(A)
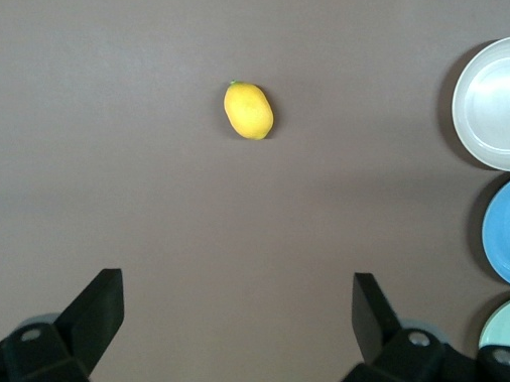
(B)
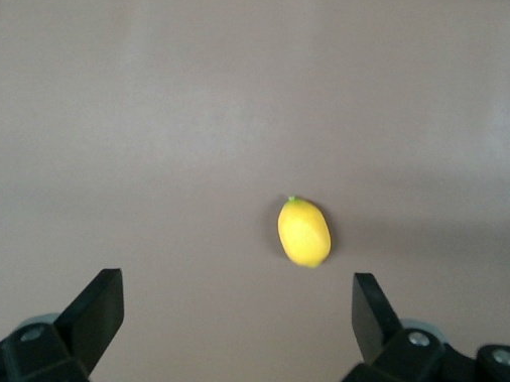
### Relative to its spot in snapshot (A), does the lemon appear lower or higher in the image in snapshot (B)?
Lower

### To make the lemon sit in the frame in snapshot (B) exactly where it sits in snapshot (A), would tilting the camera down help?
Yes

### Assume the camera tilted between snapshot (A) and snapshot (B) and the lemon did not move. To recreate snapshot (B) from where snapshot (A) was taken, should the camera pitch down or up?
Up

